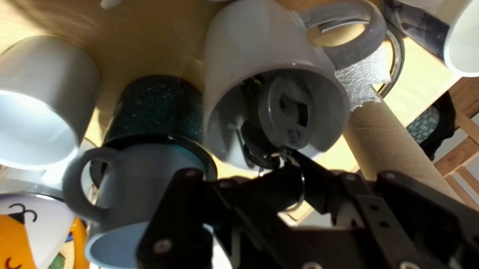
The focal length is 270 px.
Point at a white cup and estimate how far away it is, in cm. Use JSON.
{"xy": [49, 70], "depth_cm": 20.1}
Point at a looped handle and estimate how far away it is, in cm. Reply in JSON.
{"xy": [345, 54], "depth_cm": 16.0}
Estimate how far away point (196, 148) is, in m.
0.219
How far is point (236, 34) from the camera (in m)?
0.180
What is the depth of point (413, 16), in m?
0.206
